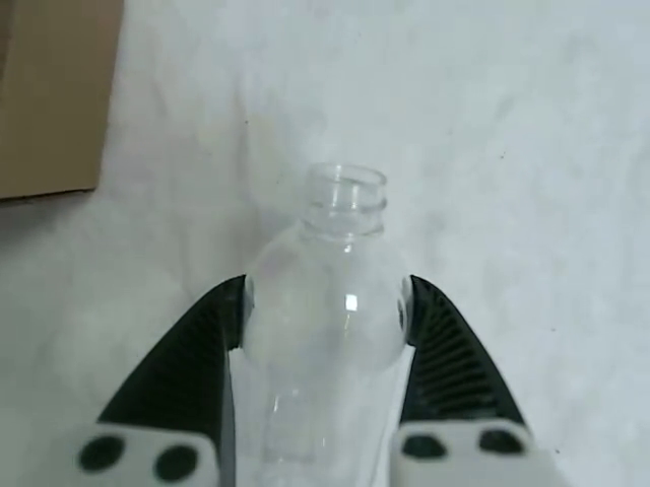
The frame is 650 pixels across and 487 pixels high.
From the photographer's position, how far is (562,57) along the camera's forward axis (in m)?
0.158

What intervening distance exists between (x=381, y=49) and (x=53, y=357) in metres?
0.164

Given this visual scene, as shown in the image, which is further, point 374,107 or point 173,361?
point 374,107

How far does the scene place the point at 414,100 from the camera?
160 mm

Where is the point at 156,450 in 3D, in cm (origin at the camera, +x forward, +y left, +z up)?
(7.2, 2.8, -3.2)

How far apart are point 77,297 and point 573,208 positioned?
181mm

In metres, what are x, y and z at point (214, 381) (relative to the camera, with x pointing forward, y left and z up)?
(0.095, 0.025, -0.029)

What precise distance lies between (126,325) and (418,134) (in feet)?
0.416

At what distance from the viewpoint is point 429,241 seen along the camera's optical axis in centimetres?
16.1

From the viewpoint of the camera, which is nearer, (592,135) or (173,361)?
(173,361)

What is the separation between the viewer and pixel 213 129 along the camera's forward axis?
0.163 meters

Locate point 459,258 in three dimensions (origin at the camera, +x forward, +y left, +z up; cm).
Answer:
(16.0, -4.4, -0.5)

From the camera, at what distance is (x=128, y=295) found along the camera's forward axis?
168mm

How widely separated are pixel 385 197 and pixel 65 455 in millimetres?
119

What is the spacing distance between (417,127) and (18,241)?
149 millimetres

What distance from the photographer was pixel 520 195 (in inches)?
6.30

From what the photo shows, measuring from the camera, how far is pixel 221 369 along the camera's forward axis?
0.328ft

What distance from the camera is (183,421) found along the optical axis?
83mm

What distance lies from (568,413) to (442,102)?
118 mm

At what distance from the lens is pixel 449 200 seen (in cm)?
16.1

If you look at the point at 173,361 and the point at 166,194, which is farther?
the point at 166,194
